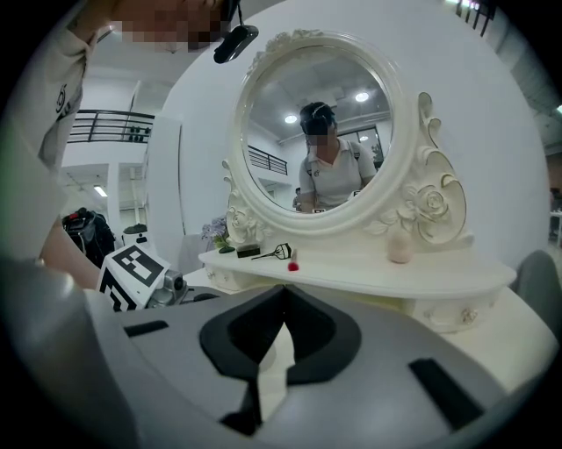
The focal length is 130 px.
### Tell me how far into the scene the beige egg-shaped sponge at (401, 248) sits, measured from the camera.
roughly 18 centimetres

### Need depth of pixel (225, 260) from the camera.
roughly 34 centimetres

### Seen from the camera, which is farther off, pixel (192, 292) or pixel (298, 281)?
pixel (298, 281)

